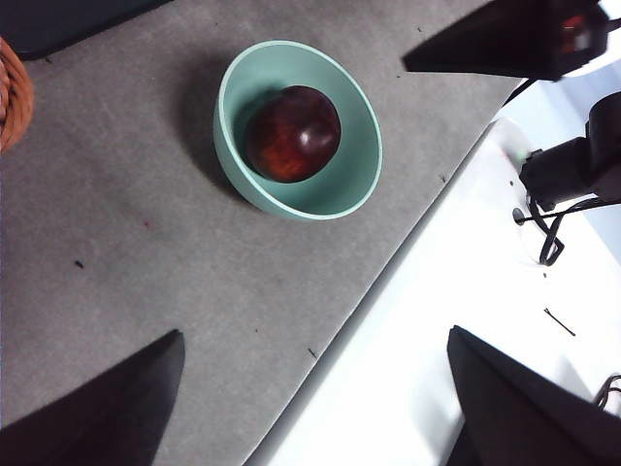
Q1. Need the vertical delta between the gripper's pointing axis and the bowl at (275,65) in end-effector coordinates. I need it in inches. Leave out the unit. Use signs: + is up.
A1. 2.9

Q2. tcp to the apple at (292,140) along the approach axis, how far
I need it in inches. Leave out the unit.
A2. 7.1

Q3. Sighting down the gripper, is the apple at (292,140) within 2 inches of that line? Write 1 for yes and 0 for no.
A3. 1

Q4. Give me the in-plane correction for aiming the gripper at the basket at (16,86). I need it in inches. Leave out the unit. Use signs: + is right and up.
A4. (-5.3, 2.5)

Q5. To center the gripper on the bowl at (275,65), go left or right?
A5. left

Q6. if the hand moves 2 inches straight ahead, does it still fall short of the basket at (16,86)
Write 1 for yes and 0 for no.
A6. 1

